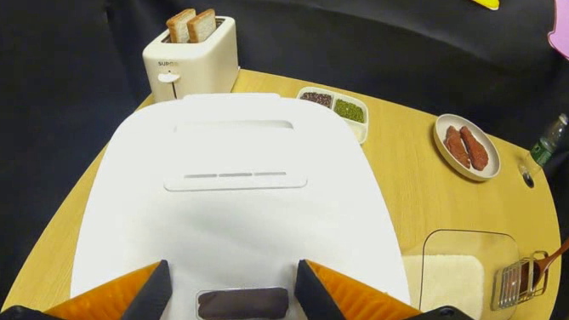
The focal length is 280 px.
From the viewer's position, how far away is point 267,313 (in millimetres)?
136

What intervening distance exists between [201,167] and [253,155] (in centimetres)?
4.4

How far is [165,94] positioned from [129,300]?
0.41 meters

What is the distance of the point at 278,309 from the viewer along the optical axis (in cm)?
13.9

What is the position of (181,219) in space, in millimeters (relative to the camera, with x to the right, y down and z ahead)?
(-70, 47, 173)

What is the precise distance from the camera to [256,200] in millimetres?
191

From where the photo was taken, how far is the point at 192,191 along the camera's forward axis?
0.19 meters

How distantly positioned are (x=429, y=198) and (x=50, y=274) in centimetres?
62.3

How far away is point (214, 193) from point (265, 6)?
56.8 cm

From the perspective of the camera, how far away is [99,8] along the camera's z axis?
1.573ft

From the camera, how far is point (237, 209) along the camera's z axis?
0.18m

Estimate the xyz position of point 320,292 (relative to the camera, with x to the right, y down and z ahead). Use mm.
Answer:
(20, 73, 118)

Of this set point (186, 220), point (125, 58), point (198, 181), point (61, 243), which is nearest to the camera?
point (186, 220)

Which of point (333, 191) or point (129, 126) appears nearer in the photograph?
point (333, 191)

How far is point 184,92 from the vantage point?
1.325ft

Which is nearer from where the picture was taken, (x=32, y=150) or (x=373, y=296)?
(x=373, y=296)

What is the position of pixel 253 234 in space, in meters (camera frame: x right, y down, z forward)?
(-0.019, 0.056, 0.174)

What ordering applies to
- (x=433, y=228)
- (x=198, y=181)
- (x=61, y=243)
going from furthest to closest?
(x=433, y=228)
(x=61, y=243)
(x=198, y=181)

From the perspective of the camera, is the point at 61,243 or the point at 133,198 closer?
the point at 133,198

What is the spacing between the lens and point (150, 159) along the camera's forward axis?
202mm

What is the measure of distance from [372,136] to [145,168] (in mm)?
435

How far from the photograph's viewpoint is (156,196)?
18.1 centimetres

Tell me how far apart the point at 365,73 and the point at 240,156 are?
0.58m
